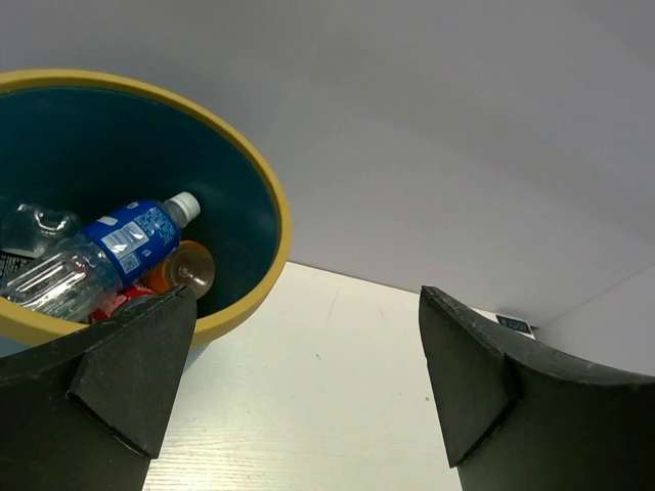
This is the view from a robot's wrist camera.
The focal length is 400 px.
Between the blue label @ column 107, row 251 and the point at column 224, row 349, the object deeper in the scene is the point at column 224, row 349.
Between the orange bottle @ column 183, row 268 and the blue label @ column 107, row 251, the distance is 9 cm.
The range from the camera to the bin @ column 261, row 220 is 36 cm.
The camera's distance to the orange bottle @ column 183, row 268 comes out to 41 cm.
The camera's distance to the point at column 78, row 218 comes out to 37 cm.
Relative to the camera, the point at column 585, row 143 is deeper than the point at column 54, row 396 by 49 cm.
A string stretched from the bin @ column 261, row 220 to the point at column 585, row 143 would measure 48 cm.
